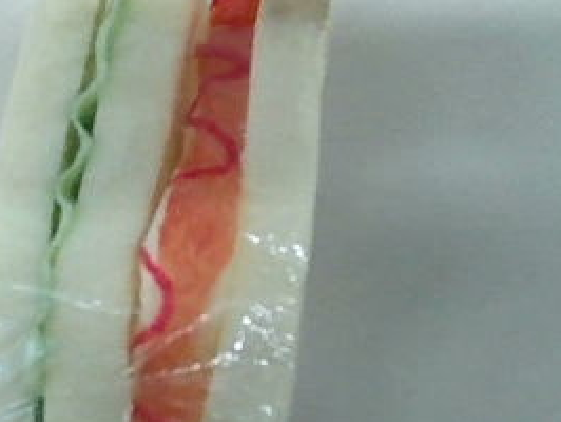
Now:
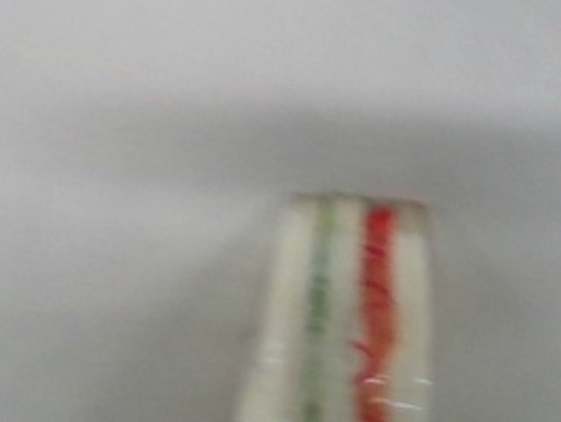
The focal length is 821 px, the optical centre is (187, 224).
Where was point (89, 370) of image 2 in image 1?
out of view
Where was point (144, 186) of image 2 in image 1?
out of view
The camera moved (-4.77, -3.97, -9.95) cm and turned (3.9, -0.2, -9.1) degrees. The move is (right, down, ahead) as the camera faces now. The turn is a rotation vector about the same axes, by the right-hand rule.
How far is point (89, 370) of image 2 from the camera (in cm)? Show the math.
Match in image 1: out of view, so can't triangulate
Depth by eye ≈ 32.4 cm
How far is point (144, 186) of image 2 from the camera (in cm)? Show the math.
Match in image 1: out of view, so can't triangulate
Depth by eye ≈ 30.0 cm
